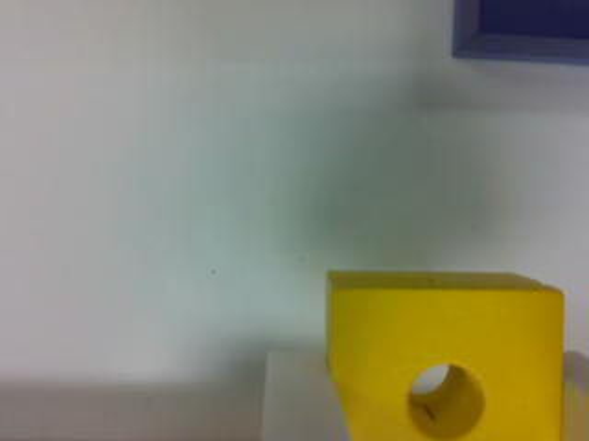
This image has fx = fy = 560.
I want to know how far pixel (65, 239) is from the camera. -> 19.2 cm
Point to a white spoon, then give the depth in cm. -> I'd need a view that shows the white spoon, and this one doesn't.
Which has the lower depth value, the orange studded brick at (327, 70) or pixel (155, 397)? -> I don't see the orange studded brick anywhere in the frame.
